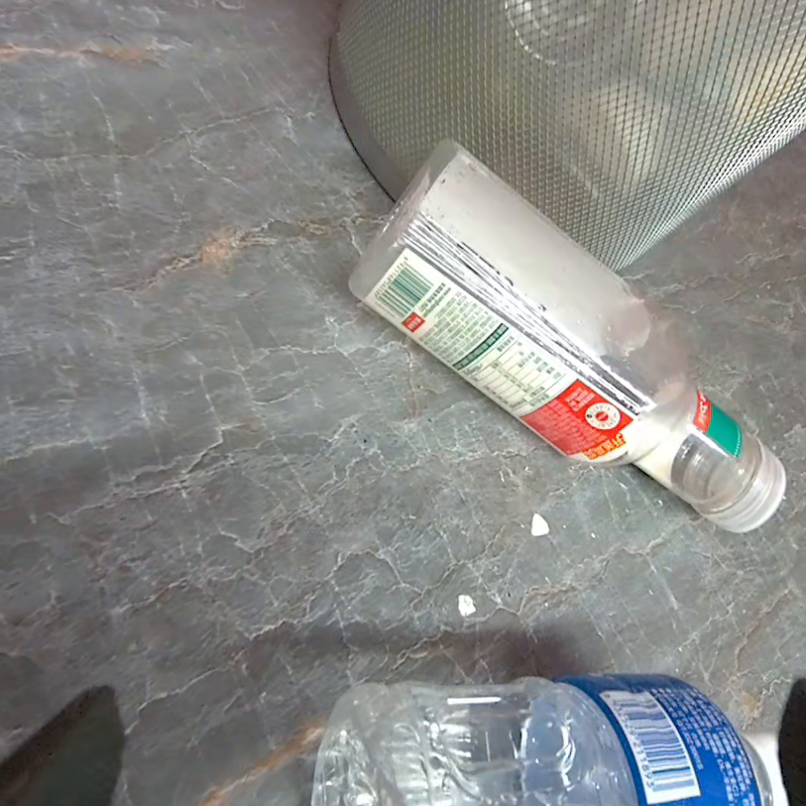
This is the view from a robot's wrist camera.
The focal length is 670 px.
length of the bottle at (467, 273)	202 mm
the blue label at (691, 768) or the bottle at (467, 273) nearer camera	The blue label
width across the bottle at (467, 273)	67 mm
